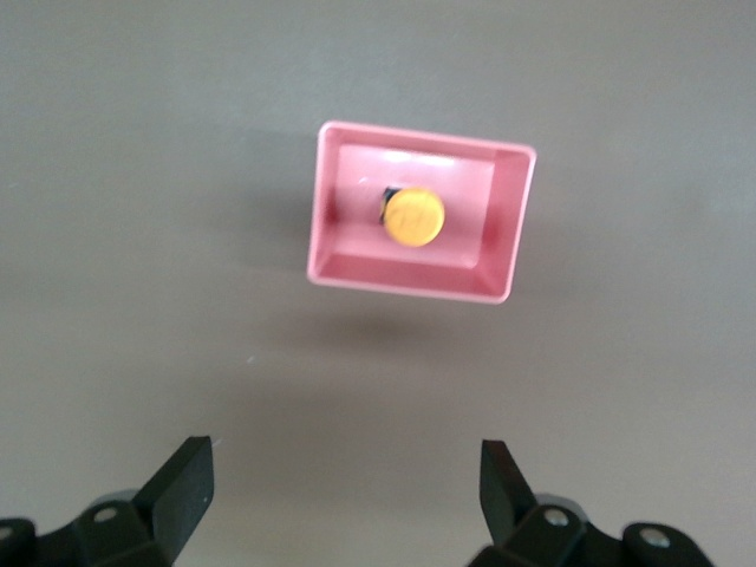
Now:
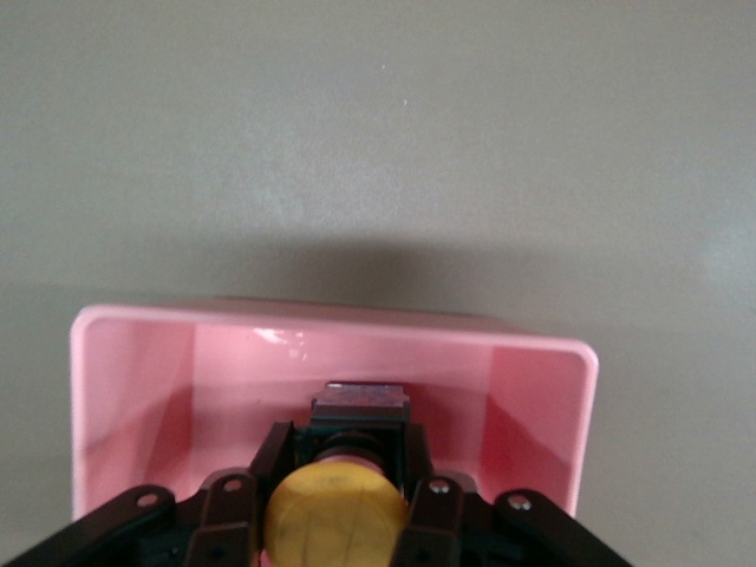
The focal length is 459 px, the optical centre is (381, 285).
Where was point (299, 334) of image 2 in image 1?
[392, 161]
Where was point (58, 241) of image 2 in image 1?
[270, 106]
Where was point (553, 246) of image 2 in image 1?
[529, 119]
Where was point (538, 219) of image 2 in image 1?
[521, 103]
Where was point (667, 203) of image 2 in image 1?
[594, 97]
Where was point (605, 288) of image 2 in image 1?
[556, 144]
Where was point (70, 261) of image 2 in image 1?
[275, 117]
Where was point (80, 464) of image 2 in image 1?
[320, 189]
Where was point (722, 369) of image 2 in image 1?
[618, 193]
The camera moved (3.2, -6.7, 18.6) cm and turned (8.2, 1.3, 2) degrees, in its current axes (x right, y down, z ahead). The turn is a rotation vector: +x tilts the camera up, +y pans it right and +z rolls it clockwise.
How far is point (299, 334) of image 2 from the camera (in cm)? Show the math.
Match in image 1: (392, 161)
Lens distortion: small
Without the rotation = (392, 161) rotated by (-8.2, -1.3, -2) degrees = (378, 229)
Disparity in y = 229 - 334 = -105 px
Pixels from centre = 229 - 285 = -56 px
Depth = (focal length · move down - pixels from centre · move ahead) / disparity = (459 · (-6.7) - (-56) · 18.6) / (-105) = (-3075.3 - (-1041.6)) / (-105) = -2033.7 / (-105) = 19.4 cm
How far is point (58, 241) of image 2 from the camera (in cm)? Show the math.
Match in image 1: (270, 106)
Lens distortion: small
Without the rotation = (270, 106) rotated by (-8.2, -1.3, -2) degrees = (259, 181)
Disparity in x = 259 - 58 = 201 px
Pixels from centre = 259 - 381 = -122 px
Depth = (focal length · move right - pixels from centre · move ahead) / disparity = (459 · 3.2 - (-122) · 18.6) / 201 = (1468.8 - (-2269.2)) / 201 = 3738 / 201 = 18.6 cm
